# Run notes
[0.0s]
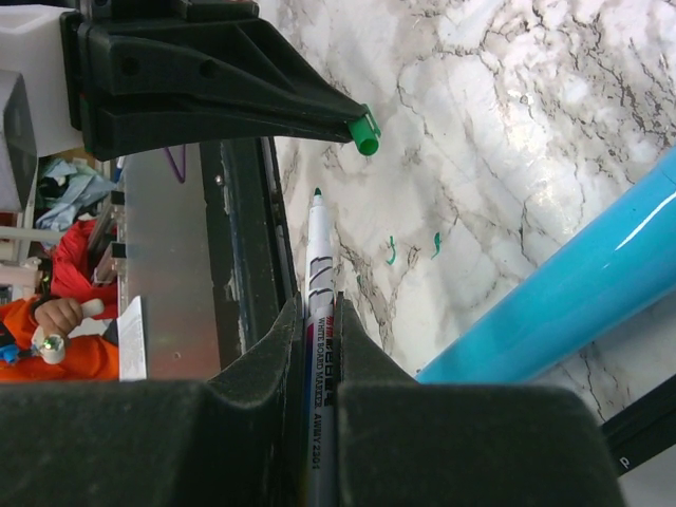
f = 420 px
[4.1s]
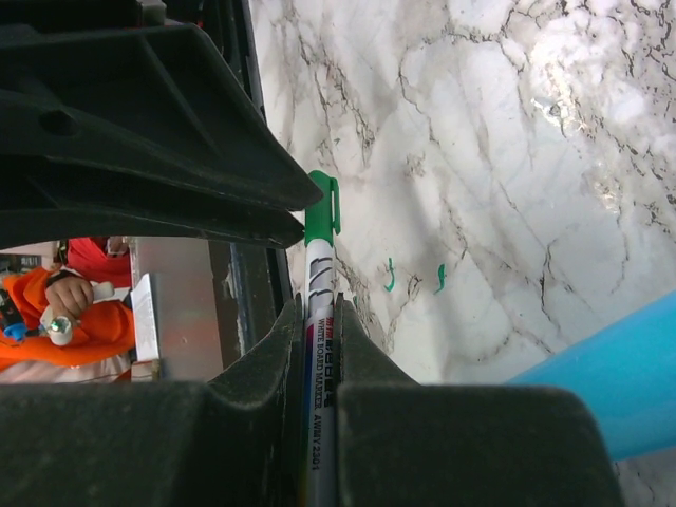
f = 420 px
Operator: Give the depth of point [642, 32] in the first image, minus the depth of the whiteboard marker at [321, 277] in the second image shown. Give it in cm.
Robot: 2.5 cm.
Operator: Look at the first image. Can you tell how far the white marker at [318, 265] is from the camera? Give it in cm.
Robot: 14.5 cm.
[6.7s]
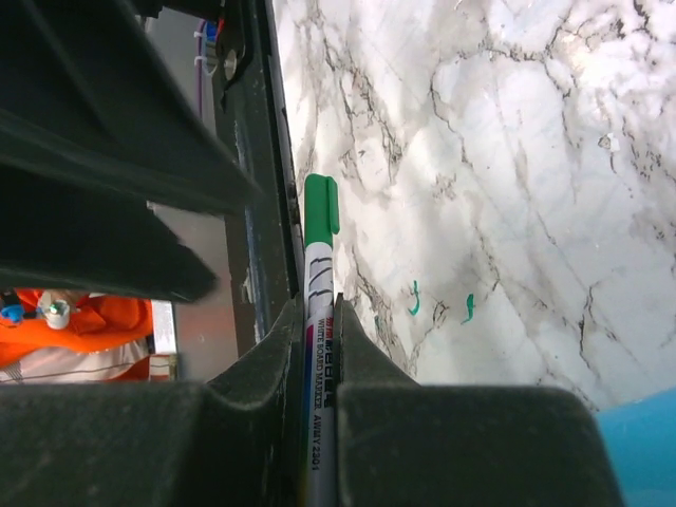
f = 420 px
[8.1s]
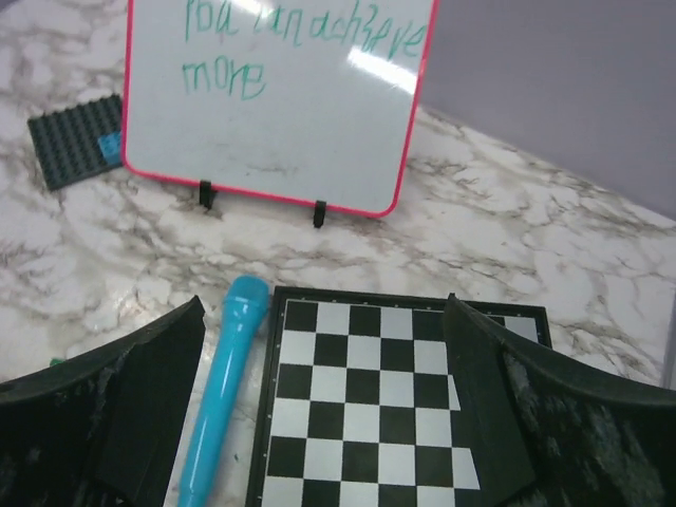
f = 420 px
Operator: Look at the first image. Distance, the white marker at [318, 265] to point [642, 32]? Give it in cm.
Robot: 16.2 cm.
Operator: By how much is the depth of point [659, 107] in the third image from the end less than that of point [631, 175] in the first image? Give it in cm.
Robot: 3.7 cm.
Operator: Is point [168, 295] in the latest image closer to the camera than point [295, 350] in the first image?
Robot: Nope.
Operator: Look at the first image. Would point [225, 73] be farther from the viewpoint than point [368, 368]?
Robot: Yep.
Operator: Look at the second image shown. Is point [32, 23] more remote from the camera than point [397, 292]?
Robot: Nope.
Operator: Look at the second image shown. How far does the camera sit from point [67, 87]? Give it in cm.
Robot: 12.6 cm.
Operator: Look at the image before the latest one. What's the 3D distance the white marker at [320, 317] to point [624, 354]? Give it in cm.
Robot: 10.3 cm.
